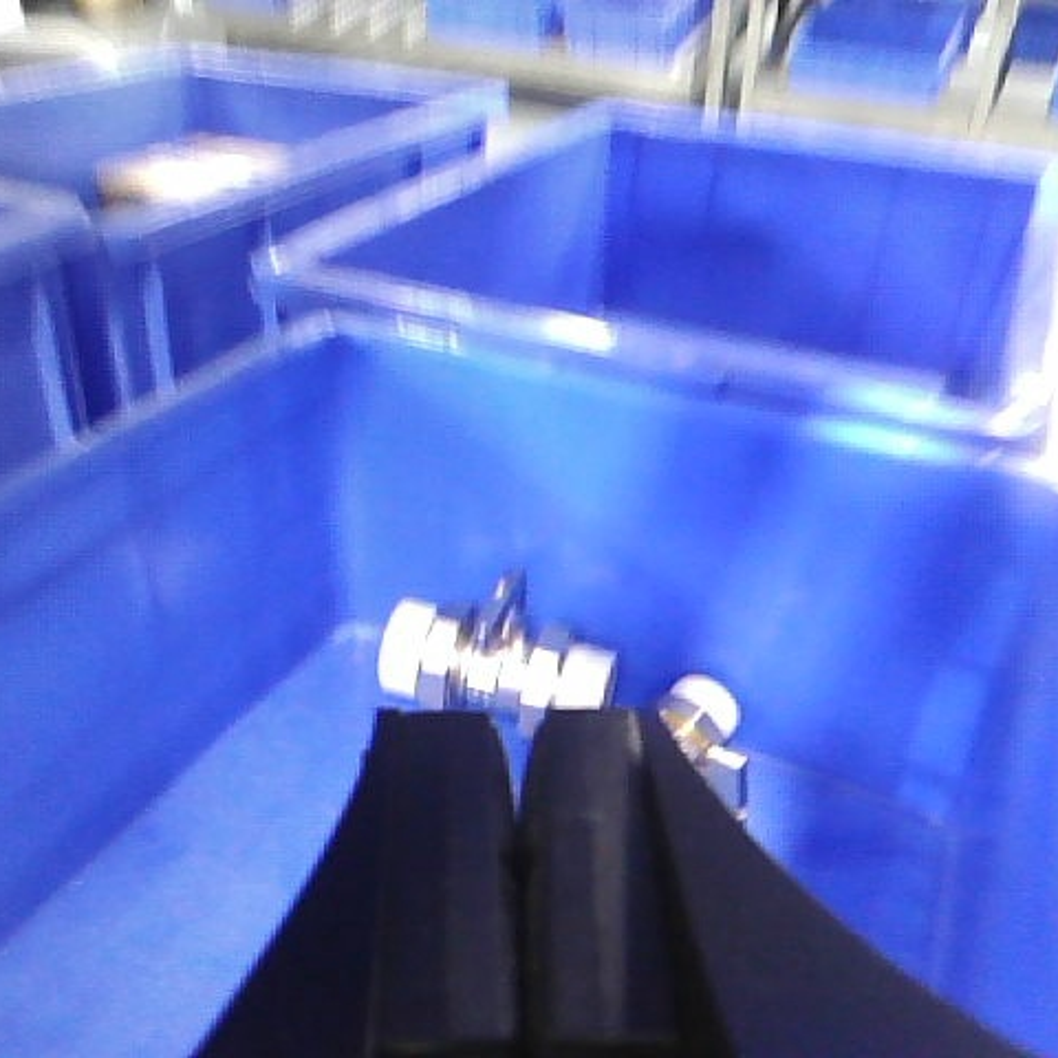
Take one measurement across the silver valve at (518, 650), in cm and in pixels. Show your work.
True size ~ 10.1 cm
Opposite edges: (389, 619), (613, 674)
Size in pixels = sqrt((613 - 389)**2 + (674 - 619)**2) = 231 px
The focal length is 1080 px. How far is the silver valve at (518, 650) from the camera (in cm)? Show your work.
Distance from the camera = focal length * true size / size in pixels = 1080 * 10.1 / 231 = 47.2 cm
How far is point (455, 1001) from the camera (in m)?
0.074
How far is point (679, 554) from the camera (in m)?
0.446
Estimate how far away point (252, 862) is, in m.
0.396
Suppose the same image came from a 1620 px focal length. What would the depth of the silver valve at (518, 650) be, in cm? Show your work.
Distance from the camera = focal length * true size / size in pixels = 1620 * 10.1 / 231 = 70.8 cm
